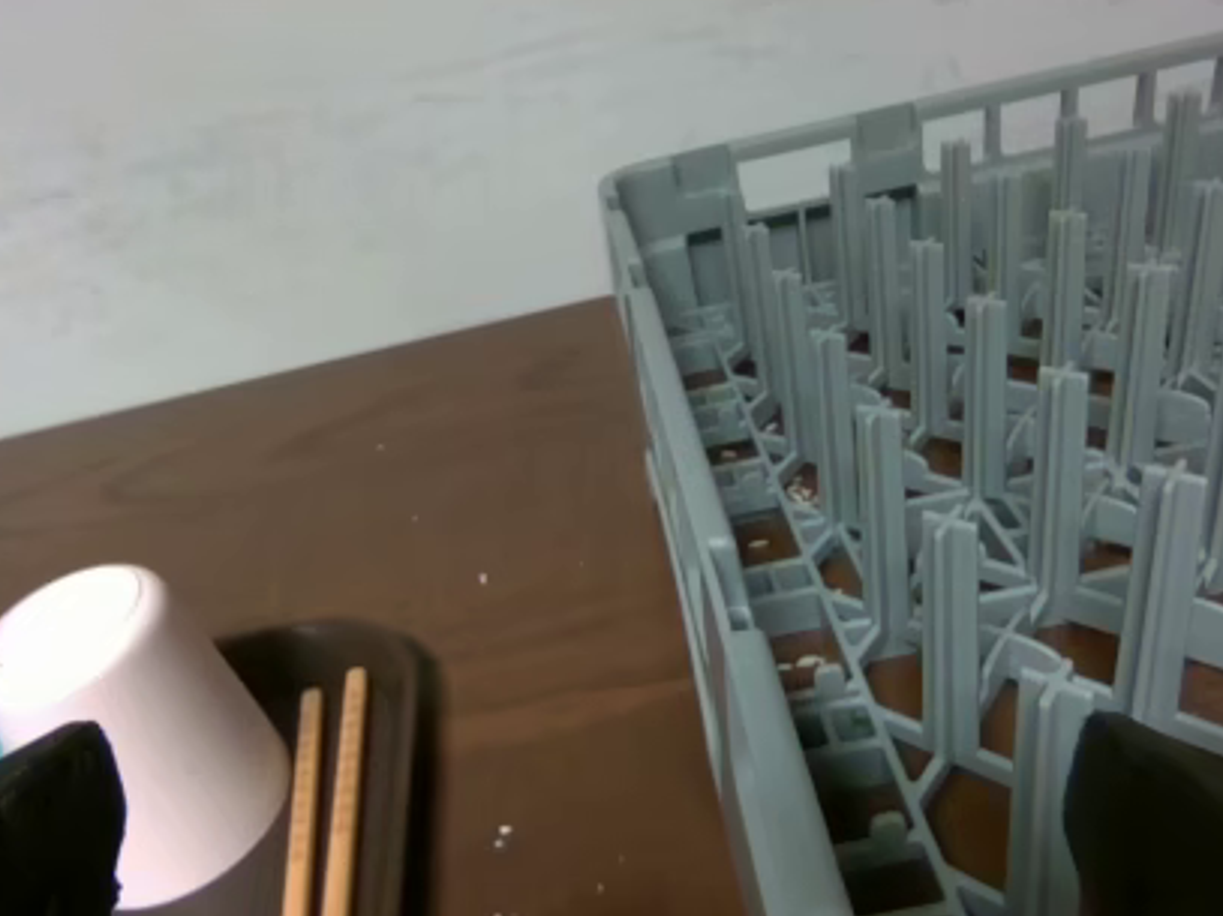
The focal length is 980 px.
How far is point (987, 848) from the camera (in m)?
0.25
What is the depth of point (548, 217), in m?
0.59
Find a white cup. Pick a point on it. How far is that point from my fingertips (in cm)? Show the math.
Where the fingertips would meet: at (569, 804), depth: about 9.5 cm
White cup: at (94, 656), depth: about 26.7 cm
Forward = object depth - fingertip depth = 26.7 - 9.5 = 17.2 cm
Right of the fingertips: about -13.1 cm
Down from the fingertips: about 2.3 cm
Total distance = sqrt(forward^2 + right^2 + down^2) = sqrt(17.2^2 + (-13.1)^2 + 2.3^2) = 21.7 cm
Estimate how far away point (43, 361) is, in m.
0.61
